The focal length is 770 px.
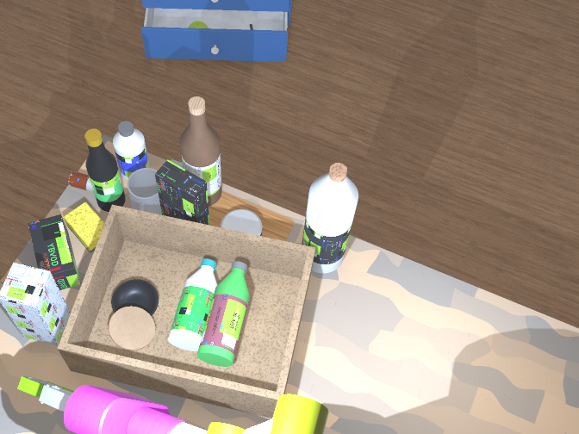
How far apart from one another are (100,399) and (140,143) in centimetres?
74.0

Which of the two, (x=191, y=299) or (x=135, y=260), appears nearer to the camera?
(x=191, y=299)

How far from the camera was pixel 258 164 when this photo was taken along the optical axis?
2.623 m

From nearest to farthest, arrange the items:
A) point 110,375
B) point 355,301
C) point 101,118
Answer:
point 110,375 → point 355,301 → point 101,118

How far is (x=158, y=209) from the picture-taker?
1.568 m

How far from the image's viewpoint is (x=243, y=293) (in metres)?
1.438

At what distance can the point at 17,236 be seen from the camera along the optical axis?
8.000 feet

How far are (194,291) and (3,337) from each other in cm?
37.8

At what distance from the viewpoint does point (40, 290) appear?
1310mm

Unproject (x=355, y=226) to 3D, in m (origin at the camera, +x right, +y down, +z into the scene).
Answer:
(0.213, 0.029, 2.523)

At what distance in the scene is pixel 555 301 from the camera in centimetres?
242.6

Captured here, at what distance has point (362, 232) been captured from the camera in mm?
2511

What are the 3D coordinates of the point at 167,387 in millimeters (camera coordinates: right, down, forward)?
(-220, 309, 1388)

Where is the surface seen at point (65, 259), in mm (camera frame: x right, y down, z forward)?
(-430, 82, 1466)

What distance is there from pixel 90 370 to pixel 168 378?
0.166 m

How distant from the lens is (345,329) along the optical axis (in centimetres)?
150.5

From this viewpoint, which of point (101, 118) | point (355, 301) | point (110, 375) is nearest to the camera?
point (110, 375)

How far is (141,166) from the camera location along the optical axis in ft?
5.297

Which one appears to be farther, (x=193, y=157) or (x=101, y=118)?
(x=101, y=118)

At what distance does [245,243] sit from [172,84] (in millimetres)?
1448

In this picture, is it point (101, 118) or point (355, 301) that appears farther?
point (101, 118)

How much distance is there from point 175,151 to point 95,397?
176.3 cm

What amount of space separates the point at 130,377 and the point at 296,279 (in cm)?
38.1
